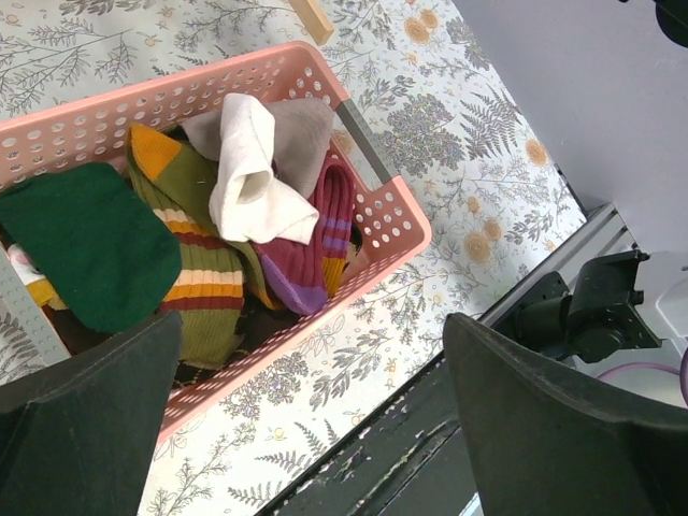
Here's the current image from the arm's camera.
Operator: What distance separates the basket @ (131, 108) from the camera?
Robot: approx. 32.1cm
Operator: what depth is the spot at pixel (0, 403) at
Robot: approx. 7.2cm
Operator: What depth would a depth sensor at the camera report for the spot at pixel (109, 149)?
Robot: approx. 35.0cm
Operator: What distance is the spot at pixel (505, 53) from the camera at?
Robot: approx. 73.4cm
